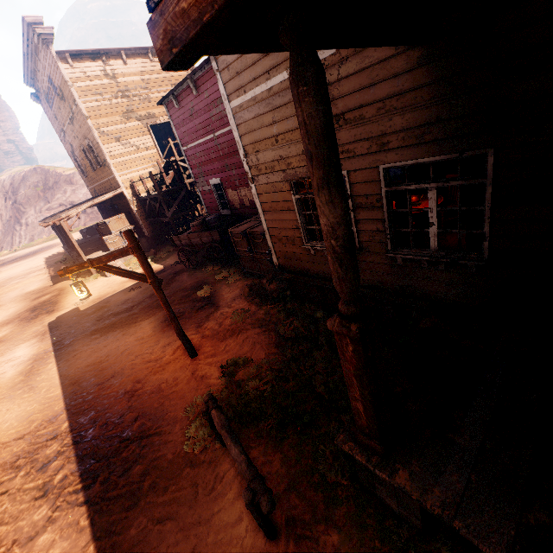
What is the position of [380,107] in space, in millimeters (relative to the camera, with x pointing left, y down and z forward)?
(-1452, -2355, 3855)

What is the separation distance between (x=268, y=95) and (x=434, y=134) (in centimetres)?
303

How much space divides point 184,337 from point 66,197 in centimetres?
6037

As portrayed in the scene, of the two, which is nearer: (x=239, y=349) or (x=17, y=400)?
(x=239, y=349)

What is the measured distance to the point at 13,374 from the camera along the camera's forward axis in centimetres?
880

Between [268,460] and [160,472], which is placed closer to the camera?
[268,460]

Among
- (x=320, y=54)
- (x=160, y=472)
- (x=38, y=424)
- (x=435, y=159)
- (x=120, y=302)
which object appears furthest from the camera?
(x=120, y=302)

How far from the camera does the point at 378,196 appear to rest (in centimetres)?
452

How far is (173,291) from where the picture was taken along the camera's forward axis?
1116cm

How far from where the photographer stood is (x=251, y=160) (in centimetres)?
623

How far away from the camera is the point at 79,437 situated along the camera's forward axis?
5648 mm

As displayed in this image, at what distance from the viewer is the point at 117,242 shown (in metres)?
17.5

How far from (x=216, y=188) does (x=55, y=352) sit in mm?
9242

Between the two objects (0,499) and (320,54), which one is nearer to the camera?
(320,54)

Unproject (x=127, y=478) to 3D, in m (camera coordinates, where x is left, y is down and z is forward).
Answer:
(2.46, 3.33, 4.57)

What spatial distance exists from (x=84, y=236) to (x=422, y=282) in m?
31.1

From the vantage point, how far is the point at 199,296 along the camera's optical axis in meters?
10.0

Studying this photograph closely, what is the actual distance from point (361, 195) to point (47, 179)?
71351mm

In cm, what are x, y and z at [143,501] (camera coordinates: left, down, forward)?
(199, 338, 415)

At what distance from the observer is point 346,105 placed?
416 cm

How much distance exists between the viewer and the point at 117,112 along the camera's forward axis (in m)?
16.5

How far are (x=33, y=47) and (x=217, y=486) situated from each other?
23730 mm

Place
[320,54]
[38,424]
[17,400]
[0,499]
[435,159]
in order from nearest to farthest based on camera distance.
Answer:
[435,159] < [320,54] < [0,499] < [38,424] < [17,400]
